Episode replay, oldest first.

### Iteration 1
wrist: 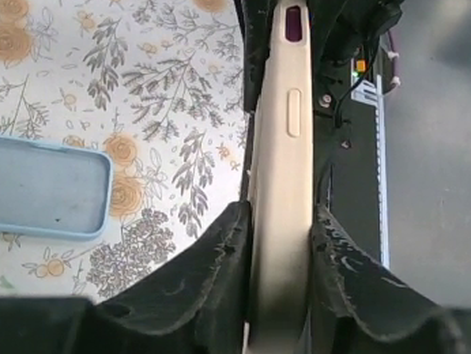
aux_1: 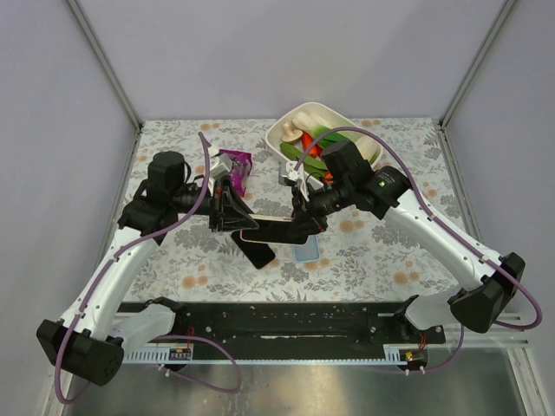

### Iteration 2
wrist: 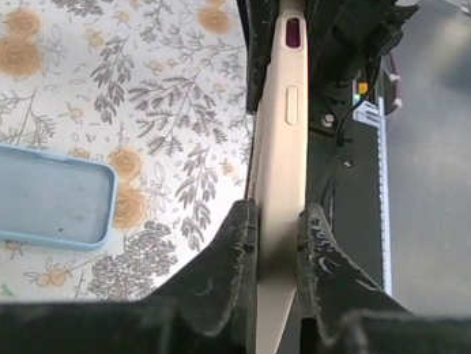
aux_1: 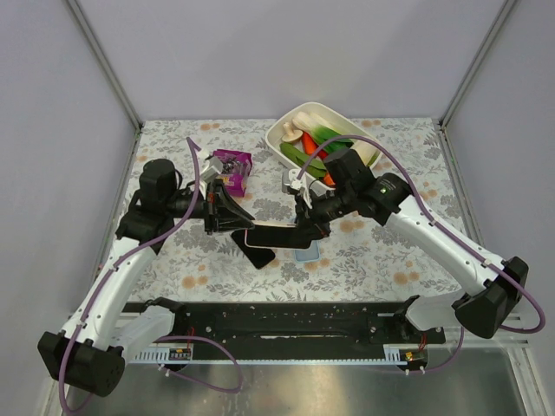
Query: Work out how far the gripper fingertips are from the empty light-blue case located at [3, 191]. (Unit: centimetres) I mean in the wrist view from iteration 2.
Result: Approx. 34 centimeters
